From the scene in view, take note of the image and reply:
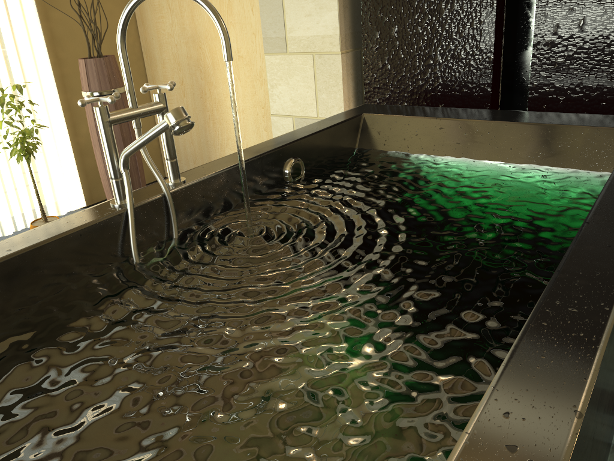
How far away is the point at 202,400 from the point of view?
0.76 metres

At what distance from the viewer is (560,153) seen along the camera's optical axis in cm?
159

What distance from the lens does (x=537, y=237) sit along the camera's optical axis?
1.17 m

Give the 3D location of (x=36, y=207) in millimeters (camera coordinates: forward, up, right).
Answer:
(3249, 88, -1651)

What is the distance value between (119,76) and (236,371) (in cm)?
234

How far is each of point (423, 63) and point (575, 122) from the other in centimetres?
80

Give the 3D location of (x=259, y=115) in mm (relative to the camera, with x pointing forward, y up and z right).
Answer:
(3296, 662, -296)

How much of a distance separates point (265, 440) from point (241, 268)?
50 cm

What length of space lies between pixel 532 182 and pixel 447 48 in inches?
35.7

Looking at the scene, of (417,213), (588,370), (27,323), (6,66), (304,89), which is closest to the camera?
(588,370)

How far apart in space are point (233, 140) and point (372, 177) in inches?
79.9

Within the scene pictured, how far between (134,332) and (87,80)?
2.12 m

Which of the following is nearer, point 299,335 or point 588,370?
point 588,370

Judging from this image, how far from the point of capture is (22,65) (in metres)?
3.05

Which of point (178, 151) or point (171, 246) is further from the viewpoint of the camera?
point (178, 151)

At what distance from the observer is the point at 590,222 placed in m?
0.94

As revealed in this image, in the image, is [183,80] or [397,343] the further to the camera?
[183,80]

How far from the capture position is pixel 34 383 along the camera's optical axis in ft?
2.74

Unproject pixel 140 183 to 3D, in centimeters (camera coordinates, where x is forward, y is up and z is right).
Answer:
(293, 22, -92)

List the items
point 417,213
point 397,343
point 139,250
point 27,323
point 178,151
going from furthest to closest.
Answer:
point 178,151 > point 417,213 > point 139,250 > point 27,323 > point 397,343

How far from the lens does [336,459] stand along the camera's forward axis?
0.64 meters

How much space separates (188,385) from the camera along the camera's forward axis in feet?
2.61

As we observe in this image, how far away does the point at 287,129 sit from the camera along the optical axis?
2780 millimetres
